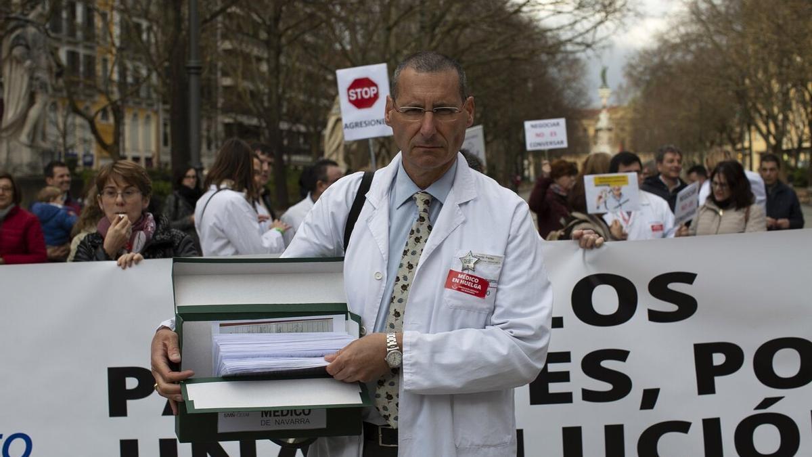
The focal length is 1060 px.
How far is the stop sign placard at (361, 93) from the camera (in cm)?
1015.6
